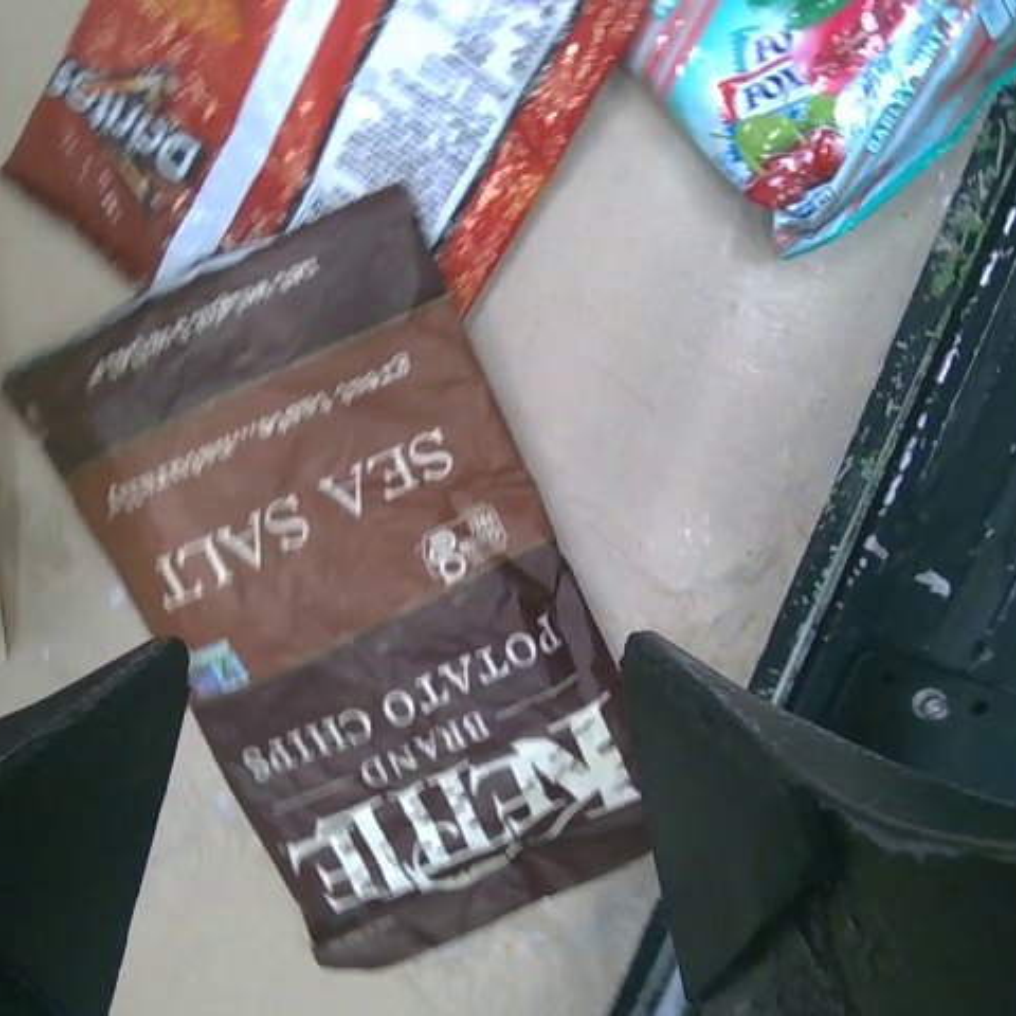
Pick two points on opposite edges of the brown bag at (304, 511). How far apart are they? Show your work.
Physical size ≈ 28.1 cm
Edges: (198, 277), (489, 919)
Size in pixels = √((489 - 198)² + (919 - 277)²) = 705 px
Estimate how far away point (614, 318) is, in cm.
31.7
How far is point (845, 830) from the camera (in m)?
0.069
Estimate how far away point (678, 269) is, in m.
0.313
